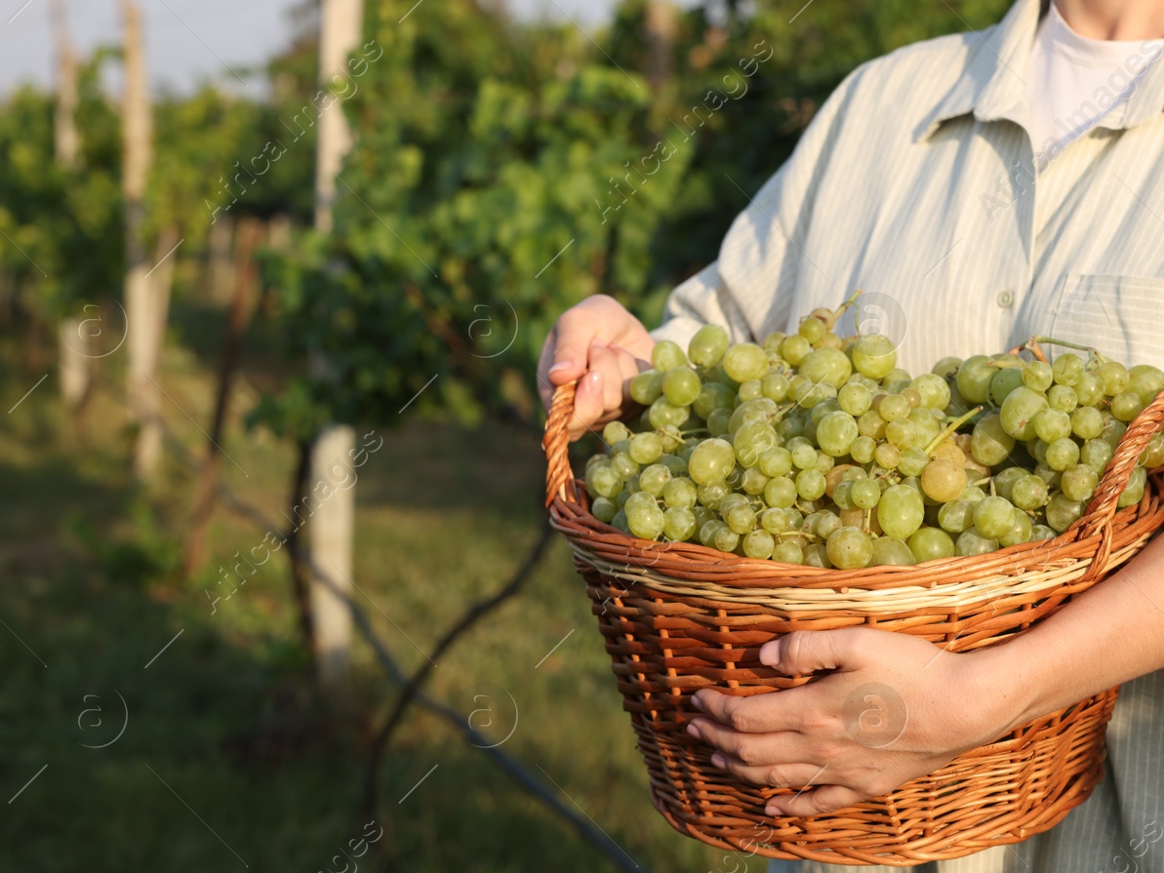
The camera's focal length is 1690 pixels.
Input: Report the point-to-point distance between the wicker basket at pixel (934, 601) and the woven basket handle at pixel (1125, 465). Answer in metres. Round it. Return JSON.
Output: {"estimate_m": 0.14}
